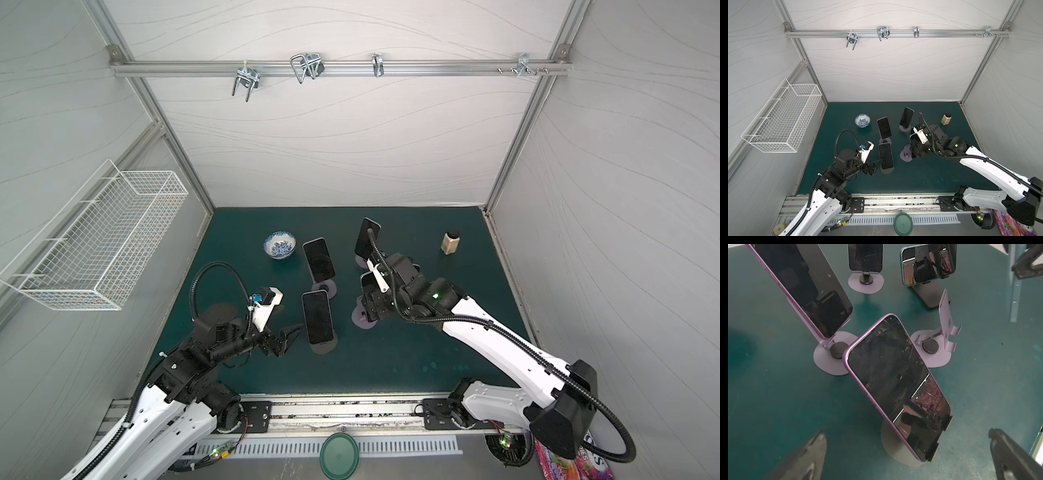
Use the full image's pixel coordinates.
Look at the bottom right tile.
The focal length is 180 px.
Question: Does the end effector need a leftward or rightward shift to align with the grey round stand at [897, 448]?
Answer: From what I can see, left.

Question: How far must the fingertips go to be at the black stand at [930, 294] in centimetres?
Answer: 38.2 centimeters away.

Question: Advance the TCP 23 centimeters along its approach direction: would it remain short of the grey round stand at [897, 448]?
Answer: No.

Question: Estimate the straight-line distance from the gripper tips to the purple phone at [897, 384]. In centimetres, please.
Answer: Close to 8.7 centimeters.

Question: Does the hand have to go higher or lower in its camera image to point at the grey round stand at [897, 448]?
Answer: Move the hand down.

